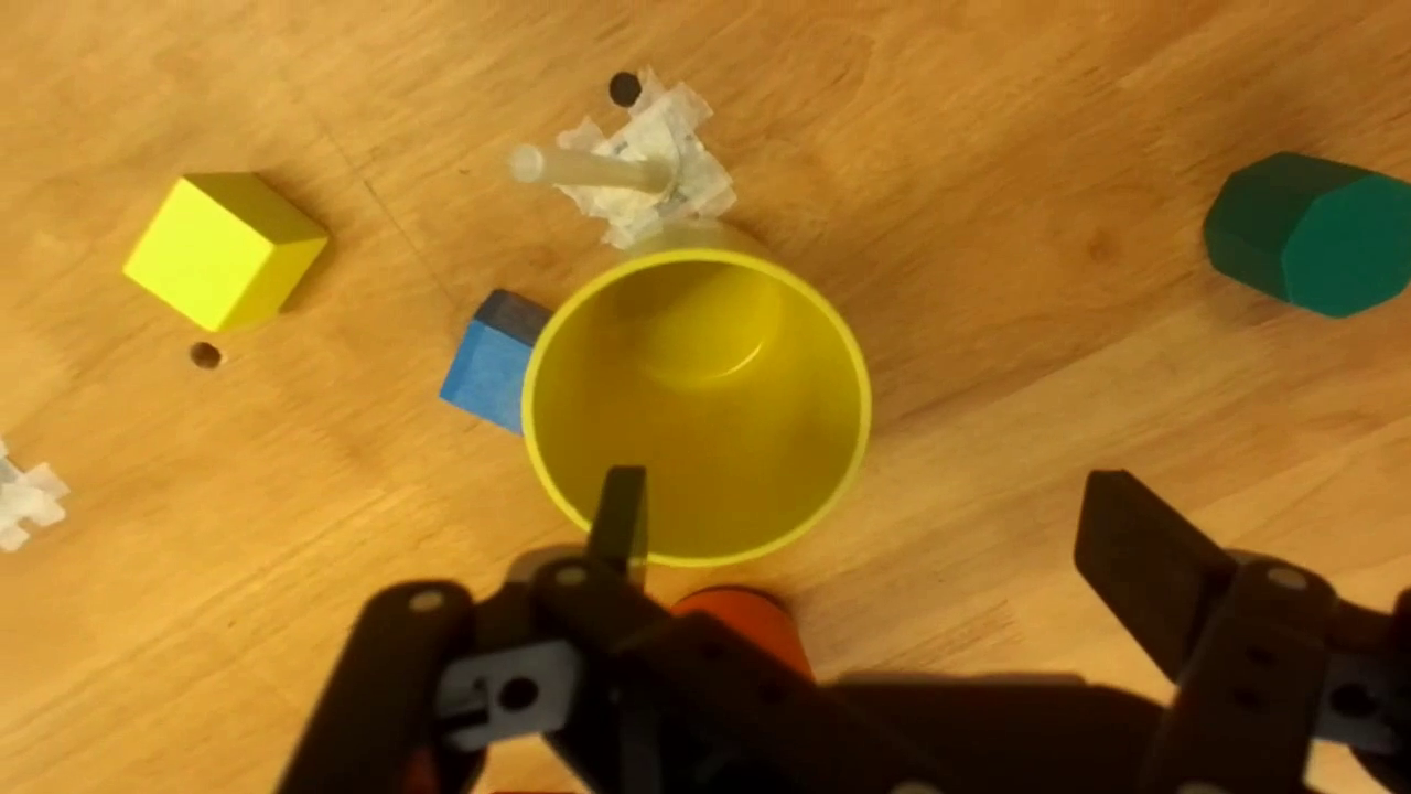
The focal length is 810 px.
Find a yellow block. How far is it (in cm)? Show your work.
Location: (233, 244)
Edge pixels: (181, 313), (269, 187)
Size in the image = √((269 - 181)² + (313 - 187)²) = 154 px
Actual size ≈ 4.3 cm
Depth = focal length × actual size / size in the image = 810 × 4.3 / 154 = 22.6 cm
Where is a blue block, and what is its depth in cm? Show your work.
Location: (482, 387)
Edge pixels: (478, 417), (528, 301)
Size in the image = √((528 - 478)² + (417 - 301)²) = 126 px
Actual size ≈ 3.9 cm
Depth = focal length × actual size / size in the image = 810 × 3.9 / 126 = 25.1 cm
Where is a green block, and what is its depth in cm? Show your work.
Location: (1310, 216)
Edge pixels: (1294, 305), (1330, 161)
Size in the image = √((1330 - 1294)² + (305 - 161)²) = 148 px
Actual size ≈ 4.0 cm
Depth = focal length × actual size / size in the image = 810 × 4.0 / 148 = 21.9 cm
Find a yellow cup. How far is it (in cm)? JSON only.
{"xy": [698, 373], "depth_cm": 26.3}
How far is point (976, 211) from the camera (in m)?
0.246
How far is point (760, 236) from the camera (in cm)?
24.8
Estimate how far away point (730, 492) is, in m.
0.216
